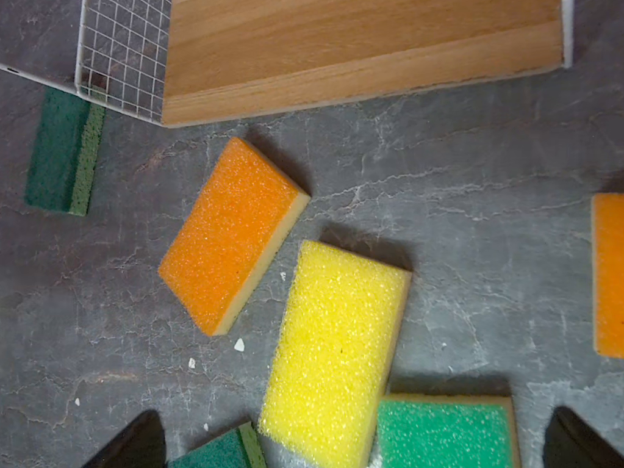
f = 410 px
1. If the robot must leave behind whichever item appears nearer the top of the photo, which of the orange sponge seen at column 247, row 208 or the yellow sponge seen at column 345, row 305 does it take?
the yellow sponge
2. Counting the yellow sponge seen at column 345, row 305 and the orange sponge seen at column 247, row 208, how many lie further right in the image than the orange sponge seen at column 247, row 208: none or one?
one
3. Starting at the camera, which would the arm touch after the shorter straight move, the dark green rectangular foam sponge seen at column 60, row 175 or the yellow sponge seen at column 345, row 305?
the yellow sponge
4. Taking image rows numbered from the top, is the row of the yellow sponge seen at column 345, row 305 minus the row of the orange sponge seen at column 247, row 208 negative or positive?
positive
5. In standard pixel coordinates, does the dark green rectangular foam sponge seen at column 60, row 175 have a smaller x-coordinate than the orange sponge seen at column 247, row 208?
yes
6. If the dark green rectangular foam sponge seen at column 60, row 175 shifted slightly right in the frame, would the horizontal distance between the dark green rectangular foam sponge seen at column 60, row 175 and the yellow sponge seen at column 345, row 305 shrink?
yes
